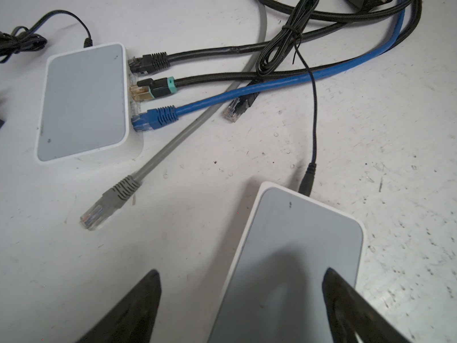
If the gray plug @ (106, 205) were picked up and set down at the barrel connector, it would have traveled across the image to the right.
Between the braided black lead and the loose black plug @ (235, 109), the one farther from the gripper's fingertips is the braided black lead.
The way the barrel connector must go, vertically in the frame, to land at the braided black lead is up.
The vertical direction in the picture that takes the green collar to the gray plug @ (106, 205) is down.
